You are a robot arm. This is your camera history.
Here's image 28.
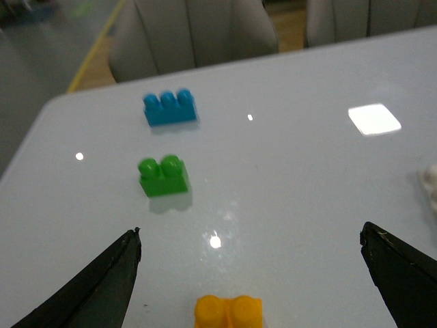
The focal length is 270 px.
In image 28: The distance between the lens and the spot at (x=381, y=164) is 15.9in.
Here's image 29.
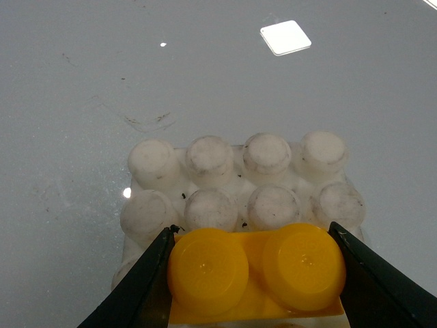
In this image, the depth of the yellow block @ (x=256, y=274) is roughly 3.5in.
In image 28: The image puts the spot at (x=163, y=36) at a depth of 31.9in.
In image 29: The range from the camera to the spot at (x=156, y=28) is 9.6in.
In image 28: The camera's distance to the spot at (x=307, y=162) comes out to 16.9in.
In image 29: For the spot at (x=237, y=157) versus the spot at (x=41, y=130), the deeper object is the spot at (x=41, y=130).
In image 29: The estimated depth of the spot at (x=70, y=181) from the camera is 6.8in.
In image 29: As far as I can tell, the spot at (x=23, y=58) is 9.1in from the camera.
